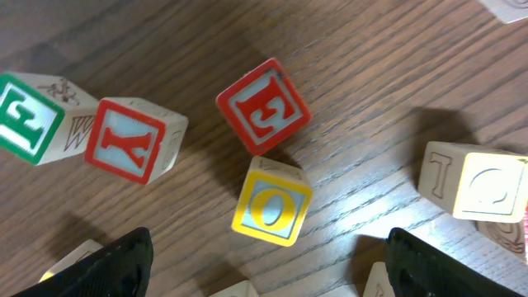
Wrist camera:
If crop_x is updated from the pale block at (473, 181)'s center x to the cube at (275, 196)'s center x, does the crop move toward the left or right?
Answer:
Left
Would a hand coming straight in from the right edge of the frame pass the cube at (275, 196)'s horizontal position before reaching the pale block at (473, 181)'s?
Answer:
No
